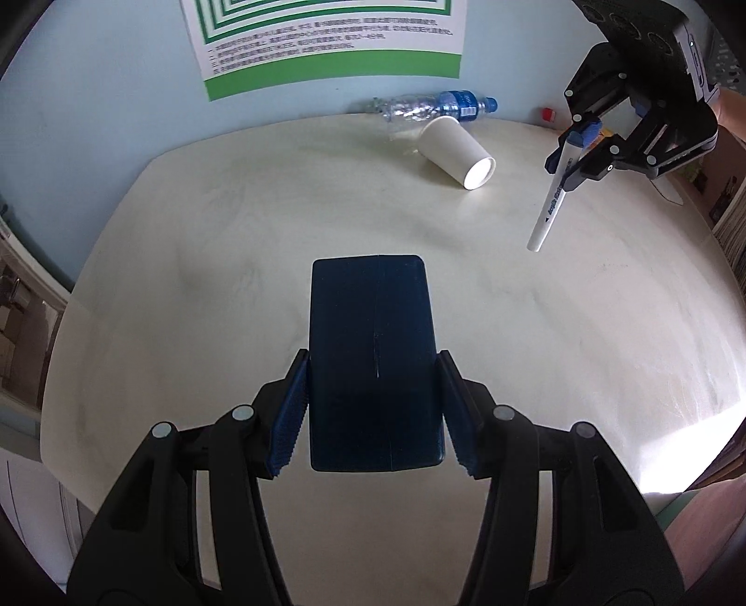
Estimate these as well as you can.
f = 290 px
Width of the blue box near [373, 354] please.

51 millimetres.

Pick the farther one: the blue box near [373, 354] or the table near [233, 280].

The table.

